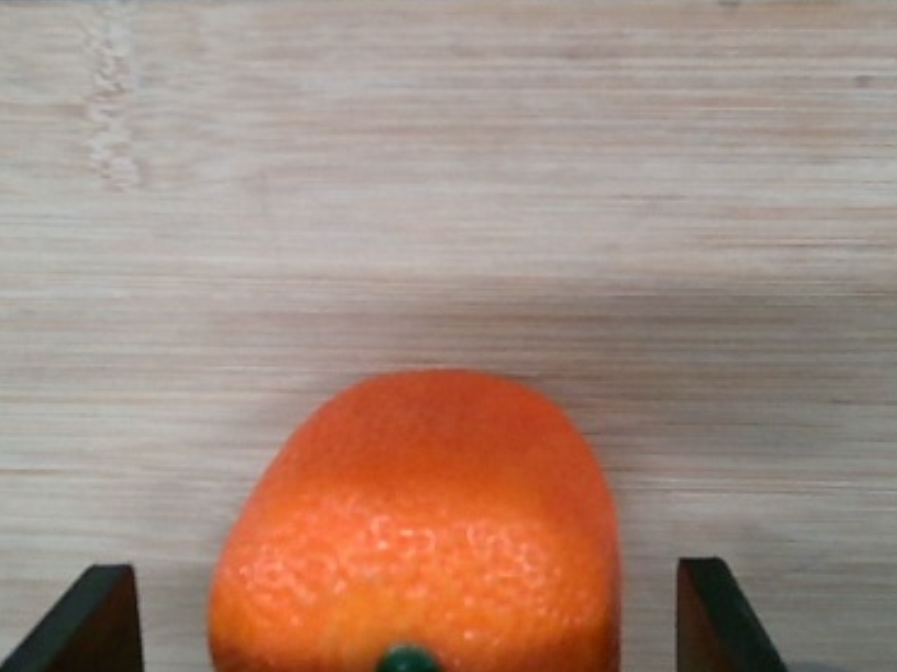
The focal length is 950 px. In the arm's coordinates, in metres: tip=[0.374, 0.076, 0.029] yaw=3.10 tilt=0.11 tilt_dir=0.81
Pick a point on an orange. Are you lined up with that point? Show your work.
Orange: at (414, 590)
Spot straight below the gripper: (412, 625)
Error right in the picture ≈ 0.005 m
Error up in the picture ≈ 0.024 m
Picture right, in the arm's axes = (cos(yaw), sin(yaw)) = (cos(3.10), sin(3.10)) = (-0.999, 0.042)
Picture up, in the arm's axes = (-sin(yaw), cos(yaw)) = (-0.042, -0.999)
Move = error right × picture right + error up × picture up = 0.005 × (-0.999, 0.042) + 0.024 × (-0.042, -0.999) = (-0.006, -0.024) m
Target = tip + move = (0.374, 0.076) + (-0.006, -0.024) = (0.368, 0.052) m
Length of the move = √((-0.006)² + (-0.024)²) = 0.025 m
Lined up (within 0.02 m)? 0.025 ≥ 0.02, so no
